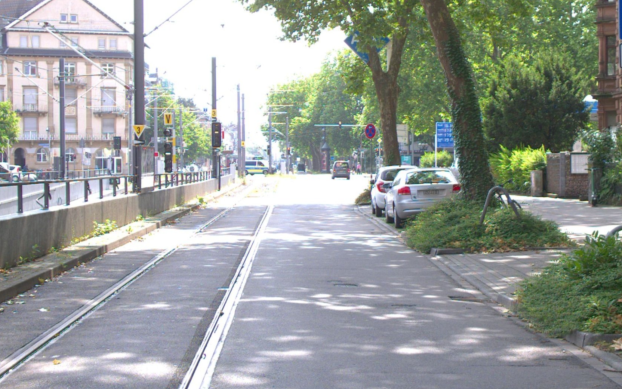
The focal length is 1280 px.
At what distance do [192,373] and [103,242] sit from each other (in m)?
13.7

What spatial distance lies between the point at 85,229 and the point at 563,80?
4110 centimetres

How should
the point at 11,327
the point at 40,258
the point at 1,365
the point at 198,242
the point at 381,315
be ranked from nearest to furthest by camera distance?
the point at 1,365, the point at 11,327, the point at 381,315, the point at 40,258, the point at 198,242

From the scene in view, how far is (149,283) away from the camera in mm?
16556

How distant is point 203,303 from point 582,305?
4370 mm

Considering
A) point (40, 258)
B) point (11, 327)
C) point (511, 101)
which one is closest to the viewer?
point (11, 327)

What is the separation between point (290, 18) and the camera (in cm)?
5112

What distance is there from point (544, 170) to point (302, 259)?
32.2 metres

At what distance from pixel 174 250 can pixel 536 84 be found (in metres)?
39.1

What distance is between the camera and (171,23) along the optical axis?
33.1m

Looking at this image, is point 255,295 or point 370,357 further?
point 255,295

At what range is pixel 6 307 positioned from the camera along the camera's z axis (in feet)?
44.6

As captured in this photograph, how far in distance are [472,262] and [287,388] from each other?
38.0 ft

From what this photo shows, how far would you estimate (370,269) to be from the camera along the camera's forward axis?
1899 cm

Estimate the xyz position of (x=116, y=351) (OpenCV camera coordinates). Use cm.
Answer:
(-158, 126, 1042)

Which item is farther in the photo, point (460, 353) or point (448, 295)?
point (448, 295)

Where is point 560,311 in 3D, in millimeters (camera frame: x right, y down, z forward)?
(2407, 1115, 12365)

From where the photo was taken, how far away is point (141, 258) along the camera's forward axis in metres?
20.9

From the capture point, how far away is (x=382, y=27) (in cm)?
4512

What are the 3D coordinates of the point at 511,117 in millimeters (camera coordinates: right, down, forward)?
(9399, -3568, 60050)

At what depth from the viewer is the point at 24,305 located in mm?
13850

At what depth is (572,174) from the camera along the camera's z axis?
48.5 meters
